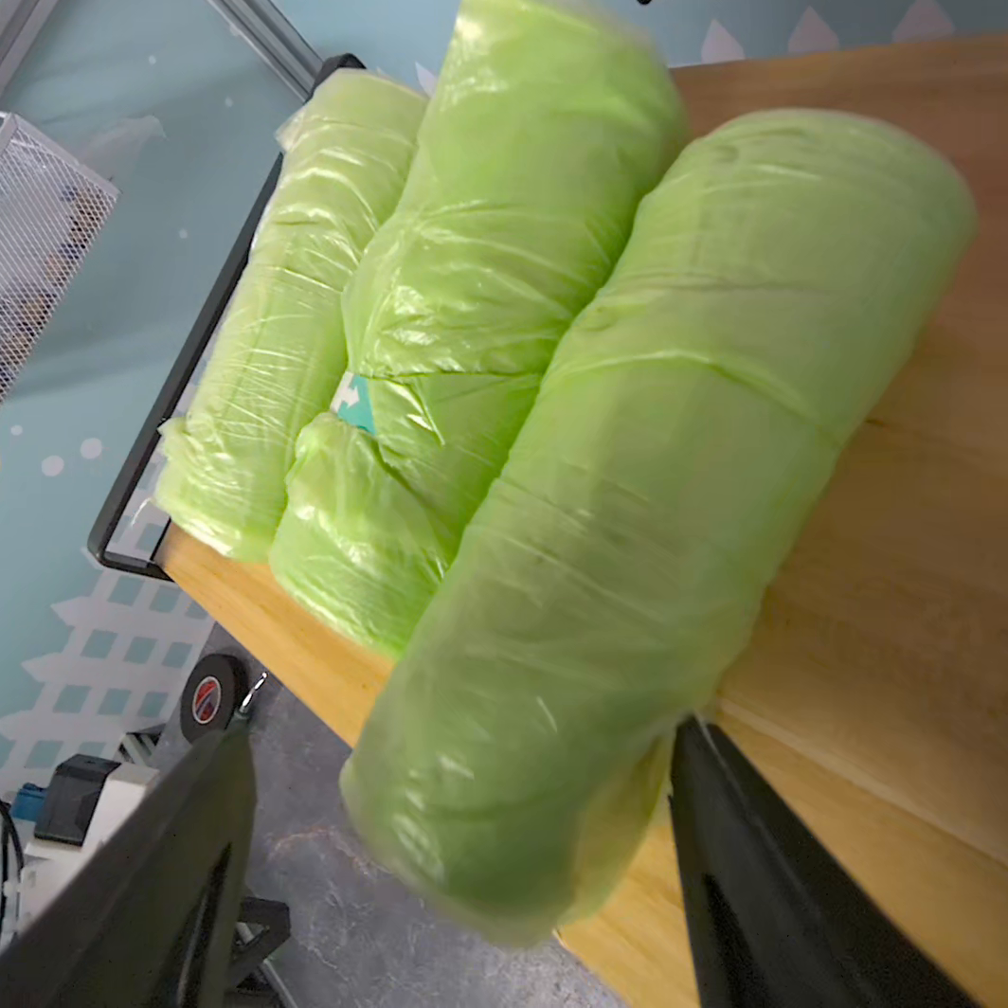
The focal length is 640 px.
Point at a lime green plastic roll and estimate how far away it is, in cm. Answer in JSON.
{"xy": [741, 342], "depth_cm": 9.9}
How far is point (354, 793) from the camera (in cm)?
10.0
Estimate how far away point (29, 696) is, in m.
0.665
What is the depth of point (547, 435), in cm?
11.0
